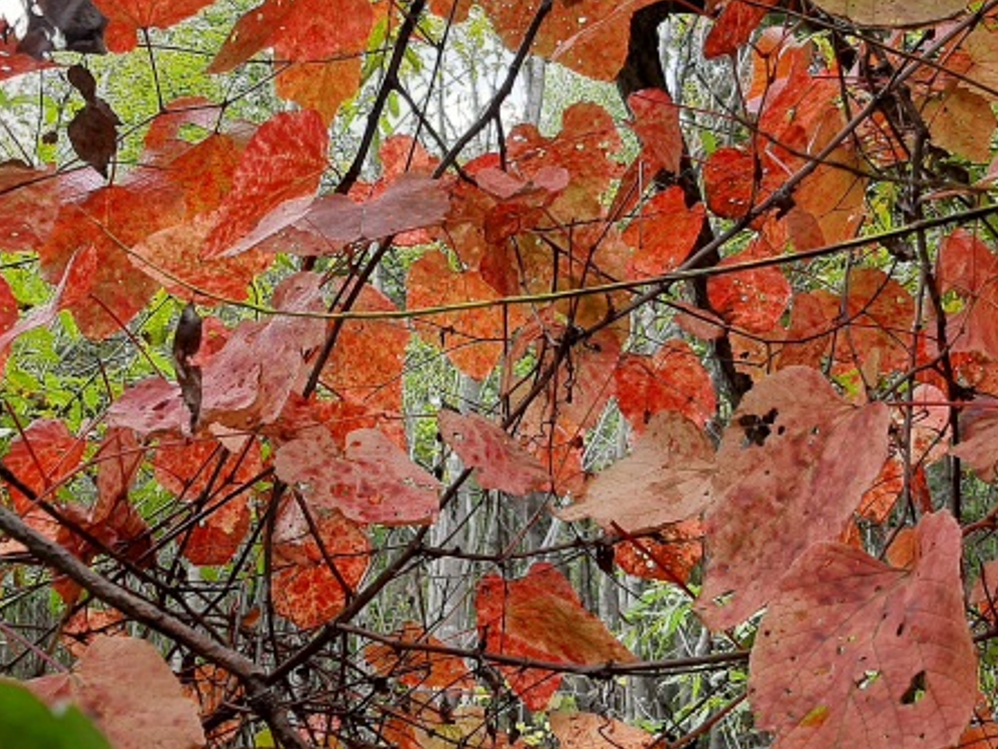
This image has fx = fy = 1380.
distance from camera to the surface at x=819, y=644 (millimeters) = 332
distance from camera to the orange leaf @ x=783, y=487 (millimeters) = 378
distance from camera to the leaf with holes @ x=862, y=676 (millimeters) = 322
distance from camera to the surface at x=786, y=534 (millimeters) = 371
distance from camera to the surface at x=738, y=496 (millimeters) = 378
distance from camera to the surface at x=377, y=476 (millimeters) = 470
the leaf with holes @ x=862, y=676 → the orange leaf @ x=783, y=487 length (millimeters) = 65
